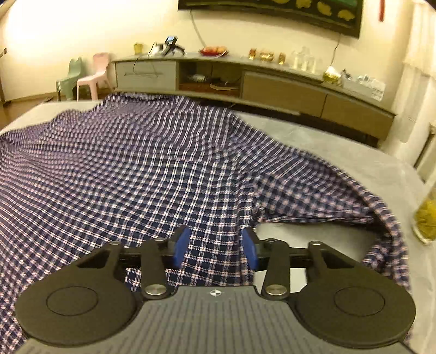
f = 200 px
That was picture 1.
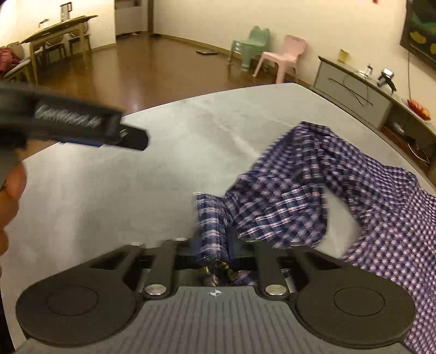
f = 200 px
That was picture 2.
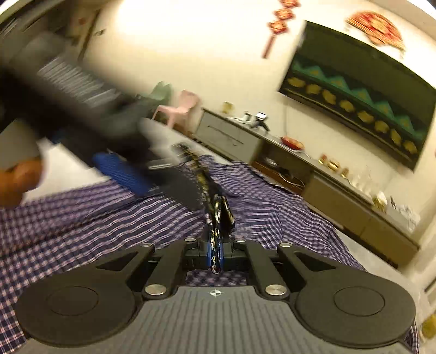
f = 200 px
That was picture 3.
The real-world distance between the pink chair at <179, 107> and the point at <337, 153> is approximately 1.82m.
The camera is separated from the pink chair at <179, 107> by 2.33m.
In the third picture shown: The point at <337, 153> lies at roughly 1.58m from the camera.
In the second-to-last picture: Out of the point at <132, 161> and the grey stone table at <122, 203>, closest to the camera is the grey stone table at <122, 203>.
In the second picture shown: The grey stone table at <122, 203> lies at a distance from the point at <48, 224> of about 0.07m.
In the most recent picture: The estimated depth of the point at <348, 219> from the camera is 1.30m.
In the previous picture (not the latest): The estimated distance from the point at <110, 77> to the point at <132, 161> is 2.20m.
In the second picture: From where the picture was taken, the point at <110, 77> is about 1.74m away.
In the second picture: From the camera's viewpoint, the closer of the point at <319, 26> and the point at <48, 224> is the point at <48, 224>.
